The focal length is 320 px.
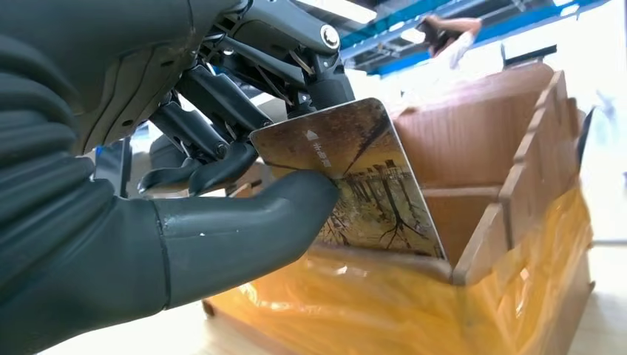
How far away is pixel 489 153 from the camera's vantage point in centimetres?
17.3

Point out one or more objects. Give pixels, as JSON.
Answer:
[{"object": "room key card", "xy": [356, 186]}]

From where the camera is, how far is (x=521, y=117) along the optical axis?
16.0 cm
